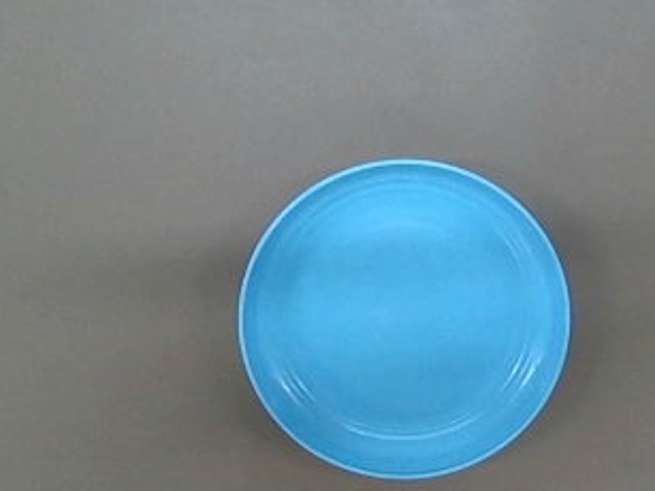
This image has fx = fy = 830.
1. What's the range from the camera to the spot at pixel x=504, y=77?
The image puts the spot at pixel x=504, y=77 at a depth of 19.1 inches.
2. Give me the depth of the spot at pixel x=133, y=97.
The spot at pixel x=133, y=97 appears at a camera distance of 19.7 inches.
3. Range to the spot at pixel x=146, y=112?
The distance between the lens and the spot at pixel x=146, y=112 is 19.8 inches.
